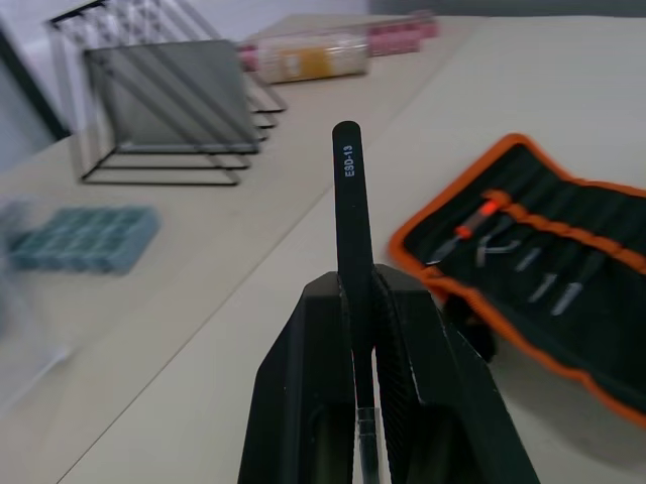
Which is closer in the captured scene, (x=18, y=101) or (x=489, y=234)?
(x=489, y=234)

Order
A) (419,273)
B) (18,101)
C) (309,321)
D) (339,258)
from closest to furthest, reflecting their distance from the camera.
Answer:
(309,321)
(339,258)
(419,273)
(18,101)

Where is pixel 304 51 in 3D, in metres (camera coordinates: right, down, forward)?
(-0.026, -0.245, 0.511)

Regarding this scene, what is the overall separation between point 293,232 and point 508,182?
0.170 metres

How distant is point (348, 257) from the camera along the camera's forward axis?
0.100 metres

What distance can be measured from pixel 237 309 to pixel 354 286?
0.187m

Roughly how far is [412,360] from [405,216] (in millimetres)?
245

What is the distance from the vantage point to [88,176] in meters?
0.460

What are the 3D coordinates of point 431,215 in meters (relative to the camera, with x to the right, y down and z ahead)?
(0.078, -0.019, 0.289)

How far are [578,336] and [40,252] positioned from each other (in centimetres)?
37.6

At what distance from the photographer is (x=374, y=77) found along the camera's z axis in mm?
529

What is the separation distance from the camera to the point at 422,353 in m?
0.063

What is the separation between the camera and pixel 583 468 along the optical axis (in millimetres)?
164

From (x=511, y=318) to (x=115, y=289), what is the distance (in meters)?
0.272

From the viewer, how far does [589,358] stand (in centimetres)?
19.4

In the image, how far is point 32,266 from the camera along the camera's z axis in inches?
12.79

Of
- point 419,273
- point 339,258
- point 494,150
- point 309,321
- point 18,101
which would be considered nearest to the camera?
point 309,321

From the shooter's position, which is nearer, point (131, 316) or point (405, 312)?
point (405, 312)

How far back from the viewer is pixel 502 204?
0.281 meters

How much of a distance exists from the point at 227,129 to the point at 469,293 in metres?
0.285

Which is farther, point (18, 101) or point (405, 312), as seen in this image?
point (18, 101)

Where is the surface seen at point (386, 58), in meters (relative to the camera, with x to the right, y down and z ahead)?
(0.090, -0.264, 0.574)

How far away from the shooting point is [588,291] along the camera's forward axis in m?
0.220
